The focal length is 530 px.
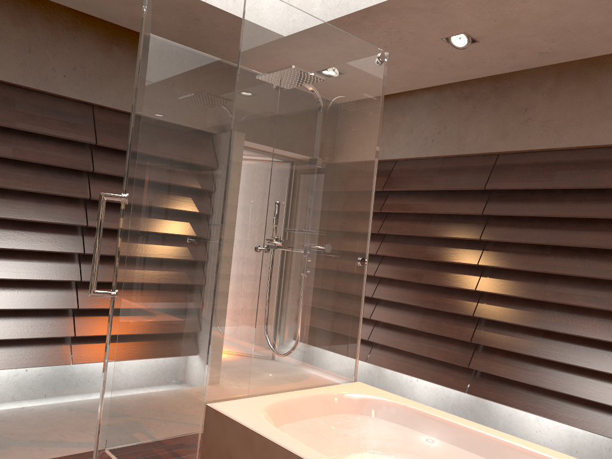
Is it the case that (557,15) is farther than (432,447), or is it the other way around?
(557,15)

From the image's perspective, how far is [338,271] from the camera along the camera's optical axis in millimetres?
2583

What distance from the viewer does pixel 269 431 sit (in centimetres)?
186

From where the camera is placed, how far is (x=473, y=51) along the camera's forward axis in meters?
3.39

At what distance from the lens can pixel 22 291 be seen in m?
3.43

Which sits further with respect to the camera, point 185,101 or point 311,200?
point 185,101

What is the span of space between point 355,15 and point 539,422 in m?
2.95

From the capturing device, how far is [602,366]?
3.25 meters

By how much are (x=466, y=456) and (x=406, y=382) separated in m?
2.52

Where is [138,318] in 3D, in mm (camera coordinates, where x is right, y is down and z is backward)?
(-899, 479, -2843)

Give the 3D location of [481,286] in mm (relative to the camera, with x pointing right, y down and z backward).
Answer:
(1291, 420, -3900)

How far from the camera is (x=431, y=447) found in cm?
210

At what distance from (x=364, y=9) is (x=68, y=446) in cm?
283

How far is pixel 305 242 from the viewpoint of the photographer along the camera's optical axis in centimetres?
243

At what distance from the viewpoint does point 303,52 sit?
93.2 inches

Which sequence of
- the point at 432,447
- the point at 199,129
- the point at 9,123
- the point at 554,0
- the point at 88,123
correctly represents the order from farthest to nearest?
the point at 88,123 → the point at 9,123 → the point at 199,129 → the point at 554,0 → the point at 432,447

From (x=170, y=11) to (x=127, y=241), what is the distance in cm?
152

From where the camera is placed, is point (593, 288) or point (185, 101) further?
point (593, 288)

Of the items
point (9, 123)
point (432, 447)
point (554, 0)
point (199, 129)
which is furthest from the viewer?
point (9, 123)

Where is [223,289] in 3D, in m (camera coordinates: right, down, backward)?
(-0.33, 0.24, -2.14)

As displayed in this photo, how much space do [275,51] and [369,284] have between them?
2870mm

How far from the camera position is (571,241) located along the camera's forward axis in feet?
11.3

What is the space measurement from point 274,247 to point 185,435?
4.74 feet
